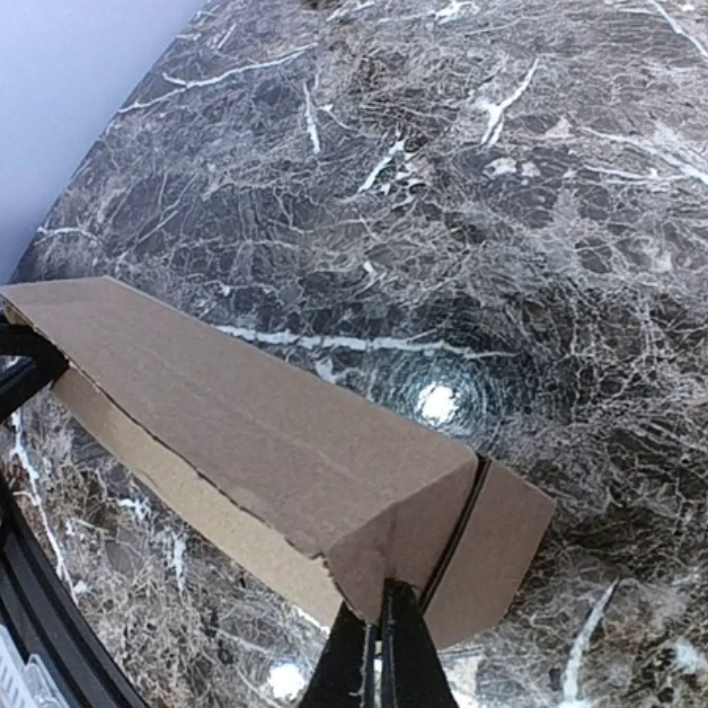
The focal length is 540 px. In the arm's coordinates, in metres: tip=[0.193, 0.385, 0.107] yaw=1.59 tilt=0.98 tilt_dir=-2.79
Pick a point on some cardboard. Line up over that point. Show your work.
Cardboard: at (335, 496)
Where the gripper would land: (504, 590)
Gap right in the picture ~ 0.002 m
Gap up in the picture ~ 0.019 m
Picture right, in the arm's axes = (cos(yaw), sin(yaw)) = (cos(1.59), sin(1.59)) = (-0.019, 1.000)
Picture up, in the arm's axes = (-sin(yaw), cos(yaw)) = (-1.000, -0.019)
Move = gap right * picture right + gap up * picture up = 0.002 * (-0.019, 1.000) + 0.019 * (-1.000, -0.019) = (-0.019, 0.002) m
New position = tip + move = (0.193, 0.385) + (-0.019, 0.002) = (0.174, 0.387) m
Distance to move = sqrt((-0.019)**2 + 0.002**2) = 0.019 m
Lined up before moving (within 0.02 m)? 0.019 < 0.02, so yes
